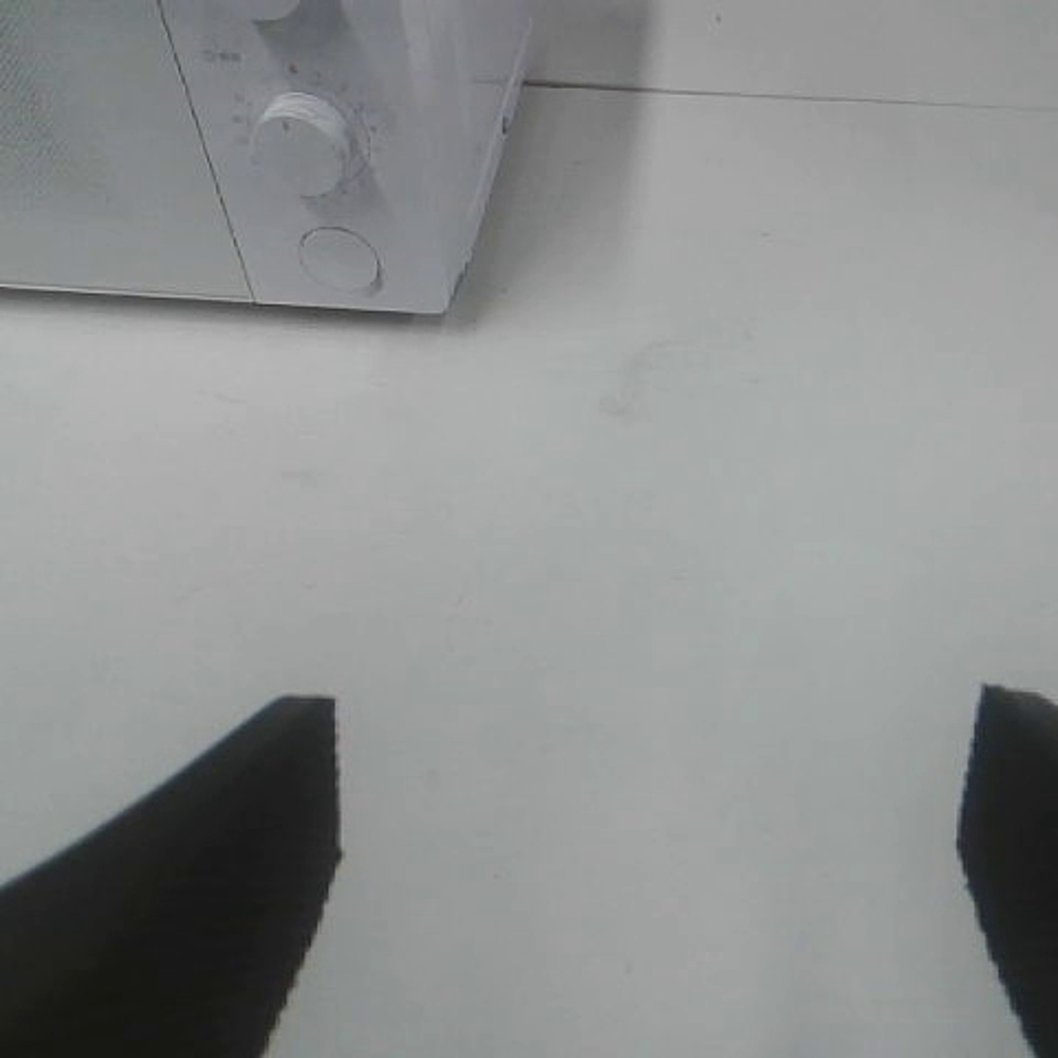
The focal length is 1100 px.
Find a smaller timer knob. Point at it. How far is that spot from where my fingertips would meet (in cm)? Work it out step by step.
Where the fingertips would meet: at (654, 772), depth ≈ 12.0 cm
Smaller timer knob: at (307, 144), depth ≈ 43.9 cm
Forward = object depth - fingertip depth = 43.9 - 12.0 = 31.9 cm
Right of the fingertips ≈ -13.7 cm
Down from the fingertips ≈ -16.7 cm
Distance = √(forward² + right² + down²) = √(31.9² + (-13.7)² + (-16.7)²) = 38.5 cm
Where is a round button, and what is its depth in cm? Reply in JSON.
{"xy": [336, 254], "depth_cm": 49.8}
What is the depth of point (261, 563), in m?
0.44
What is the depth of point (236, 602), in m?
0.43
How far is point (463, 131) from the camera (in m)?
0.52
